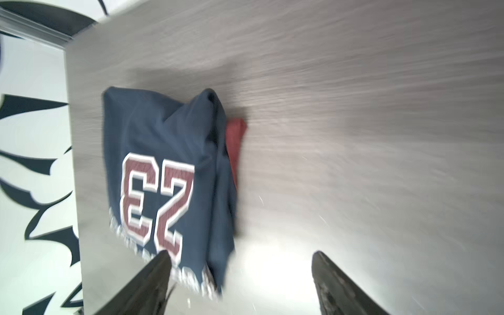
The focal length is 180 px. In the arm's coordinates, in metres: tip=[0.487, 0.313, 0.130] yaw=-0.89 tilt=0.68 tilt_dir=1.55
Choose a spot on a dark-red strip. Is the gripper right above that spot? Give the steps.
Dark-red strip: at (236, 136)
Spot straight below the gripper: (296, 204)
Error right in the picture ≈ -0.065 m
Error up in the picture ≈ 0.068 m
Picture right, in the arm's axes = (cos(yaw), sin(yaw)) = (cos(-0.89), sin(-0.89)) = (0.629, -0.777)
Picture up, in the arm's axes = (-sin(yaw), cos(yaw)) = (0.777, 0.629)
Move = error right × picture right + error up × picture up = -0.065 × (0.629, -0.777) + 0.068 × (0.777, 0.629) = (0.012, 0.093) m
New position = tip + move = (0.487, 0.313) + (0.012, 0.093) = (0.499, 0.406) m
Distance to move = √(0.012² + 0.093²) = 0.094 m
Lined up (within 0.02 m)? 0.094 ≥ 0.02, so no
